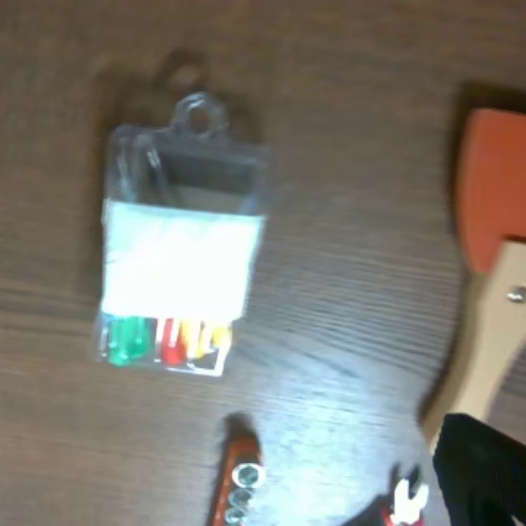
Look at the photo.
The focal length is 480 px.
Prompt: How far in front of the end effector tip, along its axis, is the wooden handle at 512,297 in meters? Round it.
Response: 0.13 meters.

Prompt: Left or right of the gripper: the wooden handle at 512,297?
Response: Right.

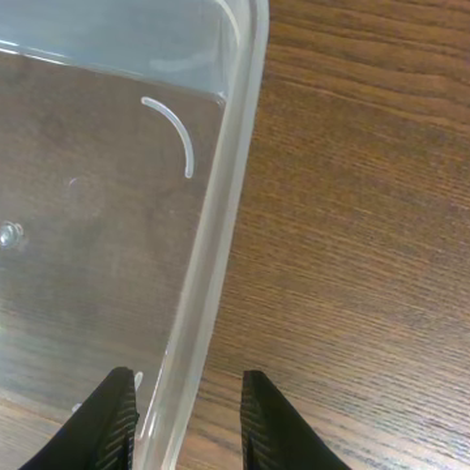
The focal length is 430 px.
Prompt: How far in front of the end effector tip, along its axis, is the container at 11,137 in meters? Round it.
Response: 0.12 meters.

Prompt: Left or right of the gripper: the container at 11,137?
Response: Left.

